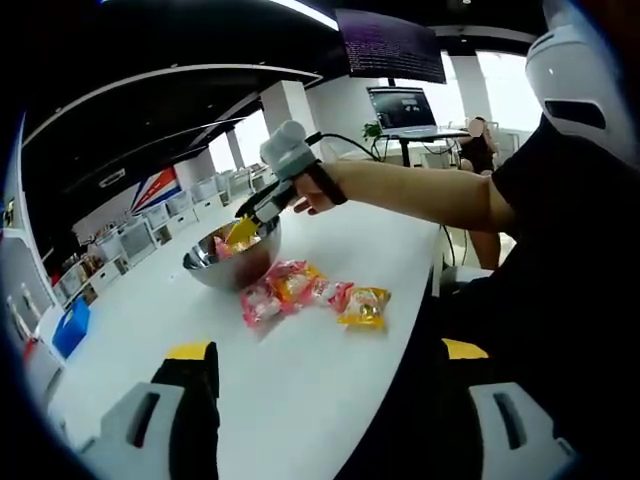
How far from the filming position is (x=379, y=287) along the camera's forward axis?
11.02 inches

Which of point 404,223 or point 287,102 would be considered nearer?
point 404,223

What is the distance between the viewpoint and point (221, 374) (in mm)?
197

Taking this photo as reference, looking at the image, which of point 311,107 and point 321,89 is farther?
point 311,107

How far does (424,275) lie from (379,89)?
0.885 m

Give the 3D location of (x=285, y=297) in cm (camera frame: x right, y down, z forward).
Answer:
(-6.0, 7.7, 29.2)

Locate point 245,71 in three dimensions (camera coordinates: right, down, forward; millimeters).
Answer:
(-1437, -3009, 2554)

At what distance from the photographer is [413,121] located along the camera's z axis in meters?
0.809

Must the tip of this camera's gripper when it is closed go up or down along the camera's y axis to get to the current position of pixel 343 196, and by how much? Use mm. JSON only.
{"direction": "up", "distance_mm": 123}

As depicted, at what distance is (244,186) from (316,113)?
3.157 metres

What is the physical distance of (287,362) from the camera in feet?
0.672

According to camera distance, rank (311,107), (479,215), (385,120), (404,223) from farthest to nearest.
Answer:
(311,107), (385,120), (404,223), (479,215)

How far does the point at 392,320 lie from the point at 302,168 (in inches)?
9.19

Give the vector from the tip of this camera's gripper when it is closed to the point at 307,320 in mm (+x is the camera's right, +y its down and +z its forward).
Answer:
(-23, 48, 133)

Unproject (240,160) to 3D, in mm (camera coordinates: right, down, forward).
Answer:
(-2501, -2383, 5360)

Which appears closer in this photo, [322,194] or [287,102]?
[322,194]

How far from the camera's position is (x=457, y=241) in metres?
1.585

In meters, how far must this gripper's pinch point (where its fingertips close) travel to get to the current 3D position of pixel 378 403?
0.103

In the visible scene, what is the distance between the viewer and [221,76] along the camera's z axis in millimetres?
2369

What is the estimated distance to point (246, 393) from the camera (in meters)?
0.172

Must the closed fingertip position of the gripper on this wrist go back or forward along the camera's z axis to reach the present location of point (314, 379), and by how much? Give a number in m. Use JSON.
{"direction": "forward", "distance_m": 0.055}

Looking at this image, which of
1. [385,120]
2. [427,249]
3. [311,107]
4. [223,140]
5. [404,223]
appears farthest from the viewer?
[223,140]

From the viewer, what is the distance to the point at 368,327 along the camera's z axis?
8.84 inches

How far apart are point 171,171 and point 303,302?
26.013 feet

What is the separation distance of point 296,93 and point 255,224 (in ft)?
15.414

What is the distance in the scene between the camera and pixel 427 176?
0.290 meters

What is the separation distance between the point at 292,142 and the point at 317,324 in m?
0.243
